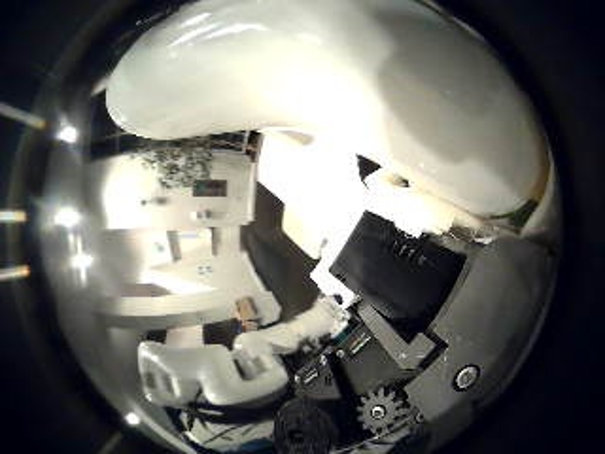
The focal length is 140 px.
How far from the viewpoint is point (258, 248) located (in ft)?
9.953

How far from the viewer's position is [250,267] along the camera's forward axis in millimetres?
3379

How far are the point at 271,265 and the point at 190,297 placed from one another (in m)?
1.803

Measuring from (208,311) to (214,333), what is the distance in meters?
1.526

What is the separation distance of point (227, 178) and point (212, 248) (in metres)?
1.732

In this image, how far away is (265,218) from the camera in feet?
8.917

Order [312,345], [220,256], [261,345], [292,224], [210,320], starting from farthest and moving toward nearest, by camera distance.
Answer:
[220,256] → [210,320] → [292,224] → [312,345] → [261,345]

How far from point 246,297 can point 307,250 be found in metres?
2.039

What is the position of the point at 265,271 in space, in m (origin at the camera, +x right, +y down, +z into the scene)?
(-0.697, 0.980, 2.770)

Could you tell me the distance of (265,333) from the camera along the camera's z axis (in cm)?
32.4

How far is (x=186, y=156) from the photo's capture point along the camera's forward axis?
1448mm

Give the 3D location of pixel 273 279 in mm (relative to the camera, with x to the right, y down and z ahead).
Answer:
(-497, 1032, 2513)

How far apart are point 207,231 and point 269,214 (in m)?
1.630

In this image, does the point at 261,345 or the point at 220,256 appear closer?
the point at 261,345

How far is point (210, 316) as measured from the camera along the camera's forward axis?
2206 millimetres

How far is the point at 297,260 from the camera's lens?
1.894 m

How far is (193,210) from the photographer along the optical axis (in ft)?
8.129

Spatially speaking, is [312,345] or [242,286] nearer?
[312,345]

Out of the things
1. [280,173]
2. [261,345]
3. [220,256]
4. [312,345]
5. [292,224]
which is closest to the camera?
[261,345]

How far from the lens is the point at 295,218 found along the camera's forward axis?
1247 millimetres

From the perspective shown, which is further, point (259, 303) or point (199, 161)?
point (259, 303)

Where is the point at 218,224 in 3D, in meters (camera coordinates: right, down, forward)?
(-1.794, 0.032, 2.897)

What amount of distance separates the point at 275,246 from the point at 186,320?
92.88 inches
